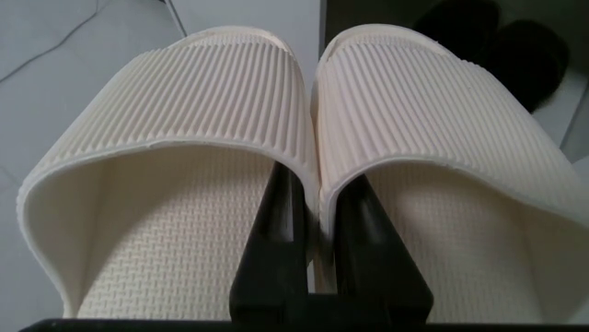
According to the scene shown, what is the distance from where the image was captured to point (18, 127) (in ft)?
3.096

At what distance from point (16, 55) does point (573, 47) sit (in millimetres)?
1541

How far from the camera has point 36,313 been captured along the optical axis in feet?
2.324

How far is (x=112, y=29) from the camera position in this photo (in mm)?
1087

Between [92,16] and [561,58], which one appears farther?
[92,16]

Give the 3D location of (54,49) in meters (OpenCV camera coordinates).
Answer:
(-0.851, -0.408, 1.073)

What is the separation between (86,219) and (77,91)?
3.577 ft

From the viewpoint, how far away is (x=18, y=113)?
0.966 metres

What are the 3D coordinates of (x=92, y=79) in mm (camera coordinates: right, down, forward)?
(-666, -279, 999)

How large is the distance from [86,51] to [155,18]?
26.3cm

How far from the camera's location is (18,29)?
1132 mm

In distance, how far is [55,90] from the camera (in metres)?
0.991

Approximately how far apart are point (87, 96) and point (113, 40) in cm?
24.3

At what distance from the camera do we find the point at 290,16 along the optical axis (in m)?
0.345

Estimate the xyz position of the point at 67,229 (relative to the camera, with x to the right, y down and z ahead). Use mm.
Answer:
(-86, 25, 115)

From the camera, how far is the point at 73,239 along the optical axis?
4.58 inches

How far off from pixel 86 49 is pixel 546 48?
1278 mm

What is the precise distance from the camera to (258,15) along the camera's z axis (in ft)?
1.223

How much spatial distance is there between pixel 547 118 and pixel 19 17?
1.662 m
